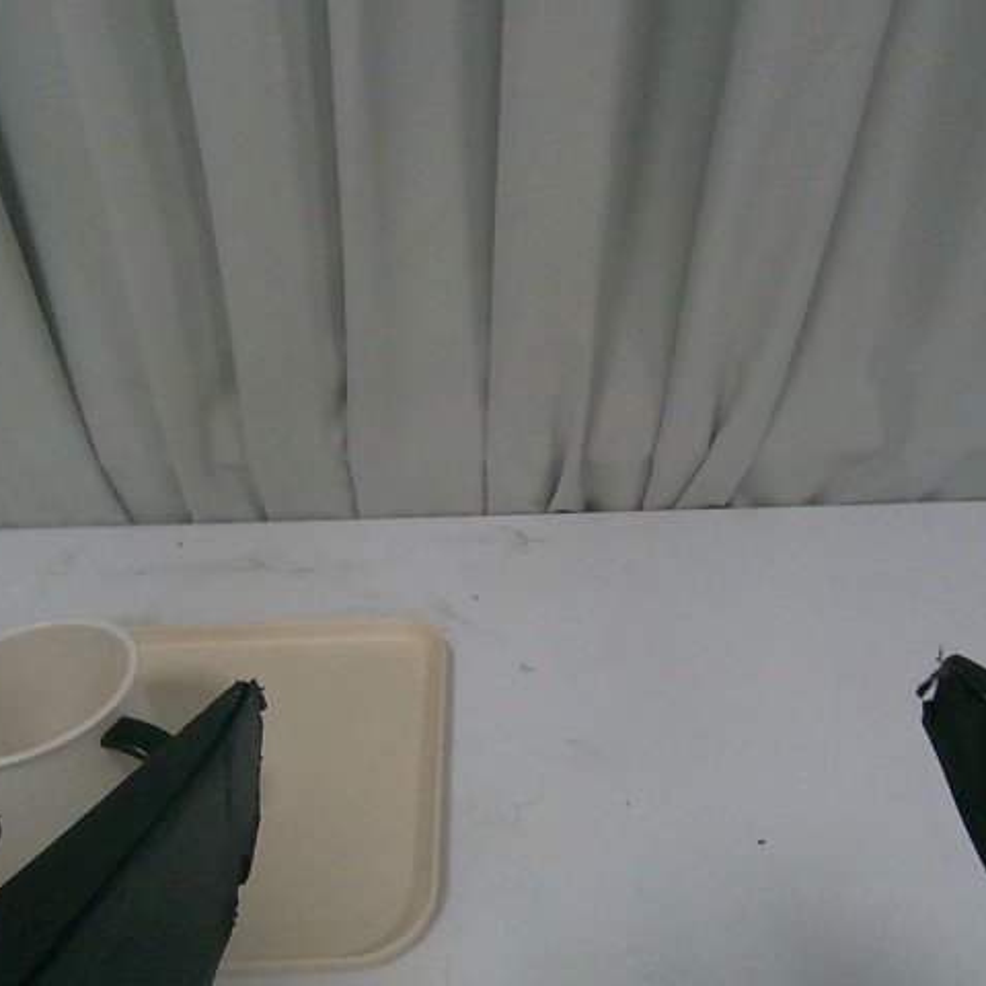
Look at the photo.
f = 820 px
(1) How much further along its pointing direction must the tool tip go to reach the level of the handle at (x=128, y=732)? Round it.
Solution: 17 centimetres
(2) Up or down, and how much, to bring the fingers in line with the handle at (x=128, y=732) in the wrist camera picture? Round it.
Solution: Down by 18 centimetres
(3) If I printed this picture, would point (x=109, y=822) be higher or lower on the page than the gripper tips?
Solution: Lower
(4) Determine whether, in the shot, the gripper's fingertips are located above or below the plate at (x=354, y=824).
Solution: Above
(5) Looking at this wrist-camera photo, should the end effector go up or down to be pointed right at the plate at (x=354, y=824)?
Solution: Down
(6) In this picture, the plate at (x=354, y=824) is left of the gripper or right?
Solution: Left
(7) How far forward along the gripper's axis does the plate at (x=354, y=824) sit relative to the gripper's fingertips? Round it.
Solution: 19 centimetres
